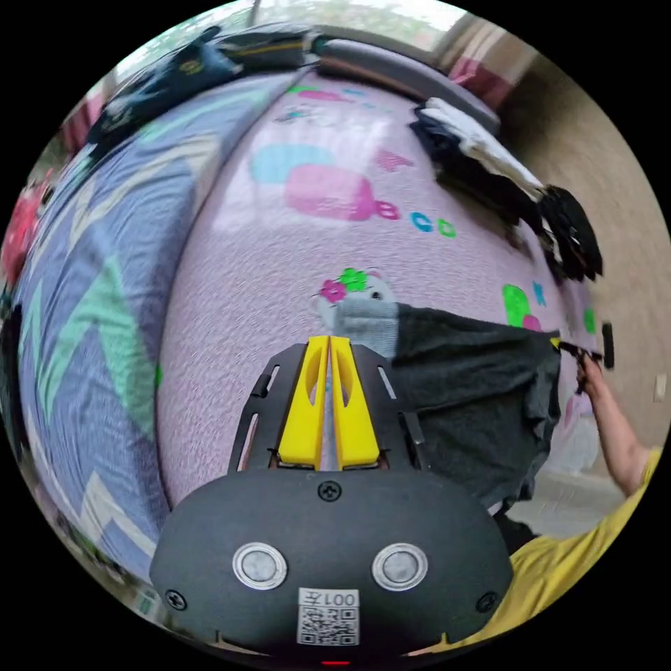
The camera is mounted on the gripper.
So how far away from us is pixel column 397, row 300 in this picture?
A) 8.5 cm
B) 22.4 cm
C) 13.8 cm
B) 22.4 cm
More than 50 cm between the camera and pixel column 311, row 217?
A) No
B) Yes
A) No
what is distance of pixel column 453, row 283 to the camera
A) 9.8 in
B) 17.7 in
A) 9.8 in
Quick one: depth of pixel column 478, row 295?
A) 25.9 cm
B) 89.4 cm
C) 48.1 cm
A) 25.9 cm
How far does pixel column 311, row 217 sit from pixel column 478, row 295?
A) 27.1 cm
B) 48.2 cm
A) 27.1 cm
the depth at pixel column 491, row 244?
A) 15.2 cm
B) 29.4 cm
B) 29.4 cm
